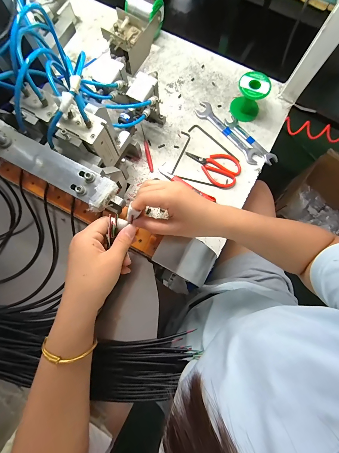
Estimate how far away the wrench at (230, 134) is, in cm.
50.7
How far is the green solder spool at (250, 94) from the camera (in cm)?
48.5
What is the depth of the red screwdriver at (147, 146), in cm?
49.9
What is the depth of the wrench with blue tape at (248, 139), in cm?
50.0
